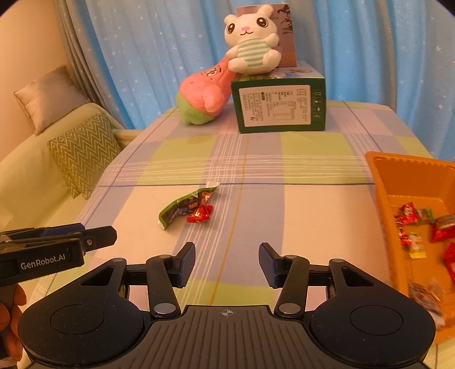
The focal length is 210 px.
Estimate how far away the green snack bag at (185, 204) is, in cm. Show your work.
Real size ≈ 10.8 cm
Edges: (158, 221), (218, 186)
Size in pixels = √((218 − 158)² + (221 − 186)²) = 69 px
Depth = focal length × real size ÷ size in pixels = 210 × 10.8 ÷ 69 = 32.9 cm
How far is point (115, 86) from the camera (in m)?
1.103
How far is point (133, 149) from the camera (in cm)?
55.0
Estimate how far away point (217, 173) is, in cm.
39.9
